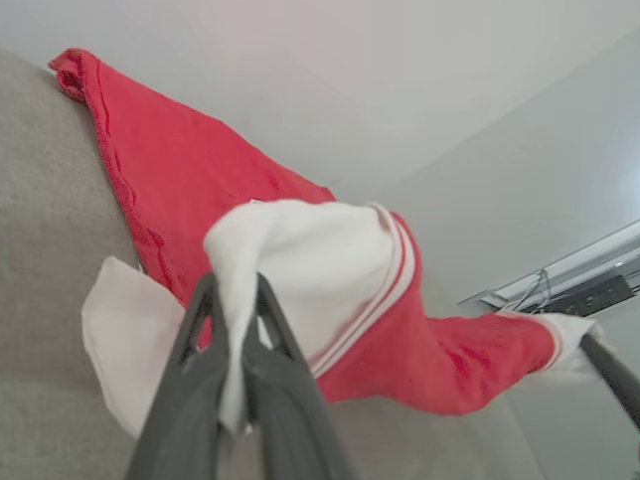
**Question:** closer one? the garment near 178,158 / the spot at 109,433
**Answer:** spot at 109,433

**Question:** Depth to the spot at 93,213, please. Answer in mm. A rough figure will do.
**Answer:** 244

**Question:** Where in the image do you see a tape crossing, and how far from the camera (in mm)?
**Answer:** No tape crossing in view

**Question:** What's the distance from my viewpoint to the spot at 217,368? Answer in mm. A rough figure will do.
**Answer:** 79

